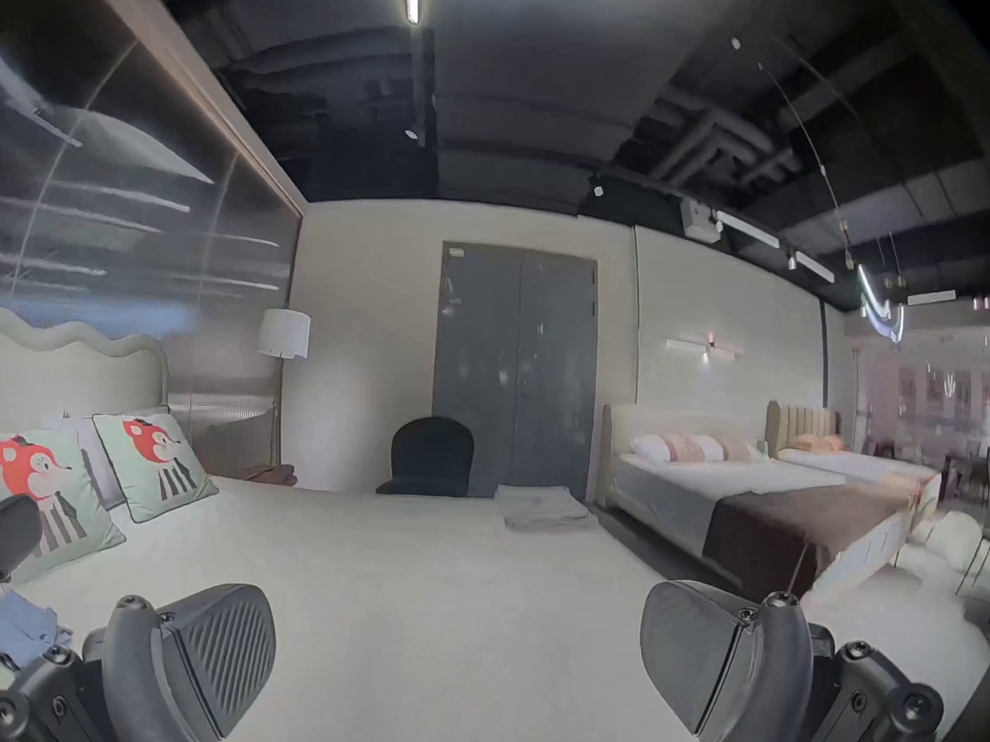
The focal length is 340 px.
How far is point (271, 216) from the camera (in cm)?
217.9
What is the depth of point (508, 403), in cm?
290.3
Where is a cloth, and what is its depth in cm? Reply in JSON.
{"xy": [527, 507], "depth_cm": 116.0}
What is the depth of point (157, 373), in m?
1.227
